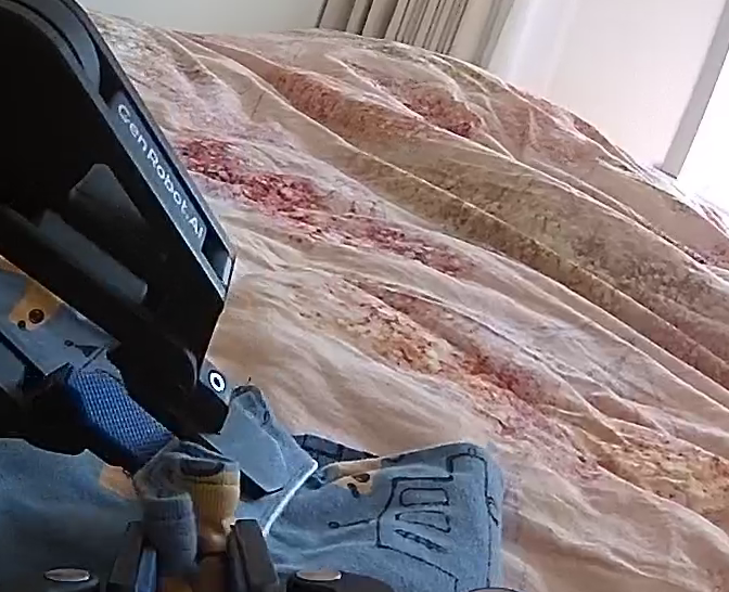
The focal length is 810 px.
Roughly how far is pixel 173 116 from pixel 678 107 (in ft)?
7.43

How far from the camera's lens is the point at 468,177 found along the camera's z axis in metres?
0.79

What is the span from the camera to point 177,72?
2.723 feet

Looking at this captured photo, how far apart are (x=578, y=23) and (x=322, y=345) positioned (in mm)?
2593

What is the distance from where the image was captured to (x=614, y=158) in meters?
1.16

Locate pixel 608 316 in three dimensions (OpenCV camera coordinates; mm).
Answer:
(187, 13, 602)

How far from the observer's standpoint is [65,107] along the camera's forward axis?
0.14 meters

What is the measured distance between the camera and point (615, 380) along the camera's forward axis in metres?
0.51

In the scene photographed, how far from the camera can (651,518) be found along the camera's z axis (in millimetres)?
335

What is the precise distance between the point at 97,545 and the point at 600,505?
226 mm

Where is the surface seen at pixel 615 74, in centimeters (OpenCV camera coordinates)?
(88.2, -75.2, 263.0)

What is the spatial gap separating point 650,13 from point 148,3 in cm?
164.1

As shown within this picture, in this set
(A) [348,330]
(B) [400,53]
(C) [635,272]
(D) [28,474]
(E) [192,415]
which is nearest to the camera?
(E) [192,415]

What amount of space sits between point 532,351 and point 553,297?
144 mm

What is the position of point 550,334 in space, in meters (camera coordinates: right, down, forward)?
(0.123, 0.024, 0.525)

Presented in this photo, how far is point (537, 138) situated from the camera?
1.18m

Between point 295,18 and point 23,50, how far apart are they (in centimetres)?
286.1

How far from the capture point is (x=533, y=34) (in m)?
2.61

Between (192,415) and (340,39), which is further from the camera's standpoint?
(340,39)

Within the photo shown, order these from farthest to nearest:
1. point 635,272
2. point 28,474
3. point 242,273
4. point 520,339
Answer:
1. point 635,272
2. point 520,339
3. point 242,273
4. point 28,474

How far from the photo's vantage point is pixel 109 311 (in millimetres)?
168

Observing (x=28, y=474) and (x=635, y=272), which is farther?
(x=635, y=272)

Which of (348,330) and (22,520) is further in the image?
(348,330)
